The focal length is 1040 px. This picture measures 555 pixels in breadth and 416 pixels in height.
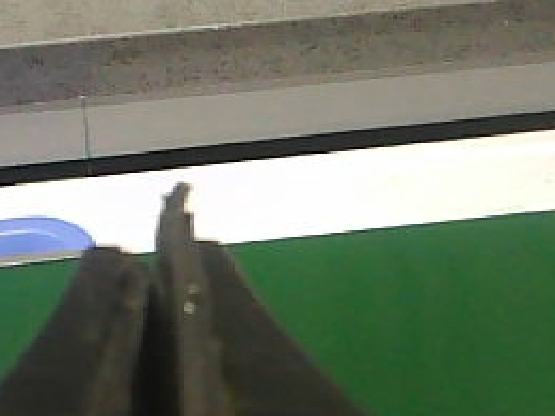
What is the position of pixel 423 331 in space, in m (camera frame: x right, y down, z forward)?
(0.055, 0.046, 0.423)

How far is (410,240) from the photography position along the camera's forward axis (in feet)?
1.534

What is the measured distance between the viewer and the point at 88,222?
0.600 m

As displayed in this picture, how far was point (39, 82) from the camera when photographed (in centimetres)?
59.5

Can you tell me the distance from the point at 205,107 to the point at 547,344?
27.7cm

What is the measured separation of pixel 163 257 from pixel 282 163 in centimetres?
53.5

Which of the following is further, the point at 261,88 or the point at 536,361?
the point at 261,88

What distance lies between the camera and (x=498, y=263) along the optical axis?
1.493ft

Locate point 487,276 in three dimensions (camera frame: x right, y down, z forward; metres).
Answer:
(0.085, 0.027, 0.449)

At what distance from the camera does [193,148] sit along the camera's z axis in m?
0.647

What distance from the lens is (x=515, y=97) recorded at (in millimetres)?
667

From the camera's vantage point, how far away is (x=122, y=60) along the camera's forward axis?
1.960 ft

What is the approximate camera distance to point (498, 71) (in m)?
0.653

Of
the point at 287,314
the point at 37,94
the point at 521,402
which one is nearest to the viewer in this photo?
the point at 521,402

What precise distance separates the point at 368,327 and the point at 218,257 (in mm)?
318

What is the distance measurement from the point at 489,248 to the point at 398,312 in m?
0.057

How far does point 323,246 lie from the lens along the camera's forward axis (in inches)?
18.34

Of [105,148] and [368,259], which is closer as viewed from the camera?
[368,259]

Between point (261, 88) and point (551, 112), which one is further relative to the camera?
point (551, 112)

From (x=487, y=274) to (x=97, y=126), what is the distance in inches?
10.61

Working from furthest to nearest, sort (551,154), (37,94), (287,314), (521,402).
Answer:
(551,154), (37,94), (287,314), (521,402)

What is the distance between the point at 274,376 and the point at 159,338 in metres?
0.023

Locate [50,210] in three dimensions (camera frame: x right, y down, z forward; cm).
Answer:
(-13.4, 0.2, 61.2)
